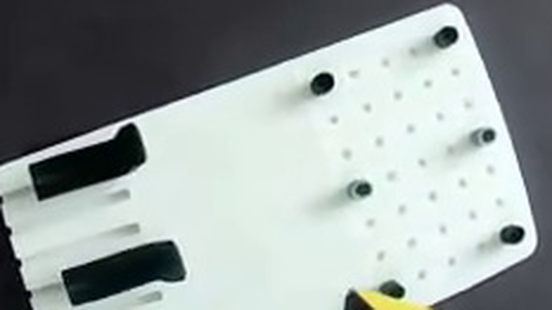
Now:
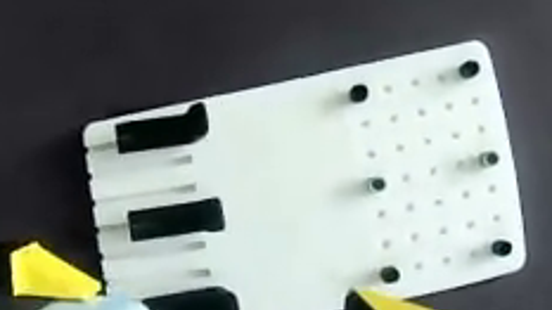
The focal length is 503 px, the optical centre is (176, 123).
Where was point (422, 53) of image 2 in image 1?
[388, 26]
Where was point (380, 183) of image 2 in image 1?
[363, 187]
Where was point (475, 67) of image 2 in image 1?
[452, 33]
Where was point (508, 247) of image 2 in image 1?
[519, 232]
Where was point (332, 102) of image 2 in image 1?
[293, 98]
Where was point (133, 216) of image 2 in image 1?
[68, 275]
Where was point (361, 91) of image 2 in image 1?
[325, 80]
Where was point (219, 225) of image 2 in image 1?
[177, 275]
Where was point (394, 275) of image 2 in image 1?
[397, 290]
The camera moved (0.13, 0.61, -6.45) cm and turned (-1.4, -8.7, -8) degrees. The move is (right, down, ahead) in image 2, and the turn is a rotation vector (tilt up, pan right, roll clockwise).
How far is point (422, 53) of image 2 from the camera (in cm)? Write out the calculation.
Same point in image 1: (388, 26)
Lens distortion: too large to triangulate
Depth ≈ 30.7 cm
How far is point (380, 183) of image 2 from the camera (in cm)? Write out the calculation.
Same point in image 1: (363, 187)
Lens distortion: too large to triangulate
Depth ≈ 29.7 cm
